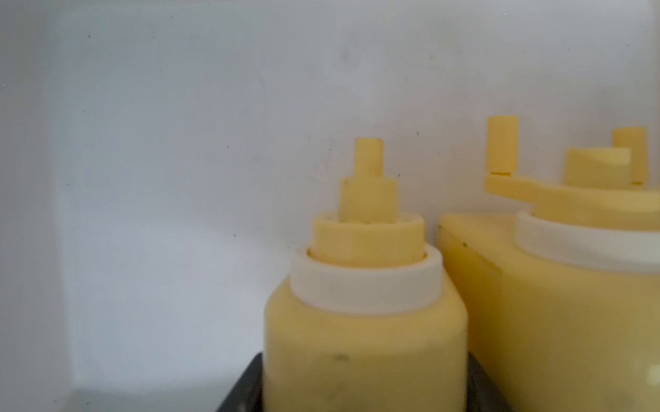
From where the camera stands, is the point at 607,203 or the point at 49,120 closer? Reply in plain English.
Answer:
The point at 607,203, by the look of it.
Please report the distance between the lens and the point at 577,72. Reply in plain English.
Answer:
About 13.4 centimetres.
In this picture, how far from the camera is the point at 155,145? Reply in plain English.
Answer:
The point at 155,145 sits about 15.1 centimetres away.
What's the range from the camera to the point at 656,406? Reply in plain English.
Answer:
It's roughly 6.4 centimetres from the lens.
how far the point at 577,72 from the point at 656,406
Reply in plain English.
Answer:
Looks like 12.0 centimetres.
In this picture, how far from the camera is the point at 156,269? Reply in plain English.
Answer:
Maybe 15.7 centimetres.
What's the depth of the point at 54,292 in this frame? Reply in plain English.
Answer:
Maybe 15.9 centimetres.
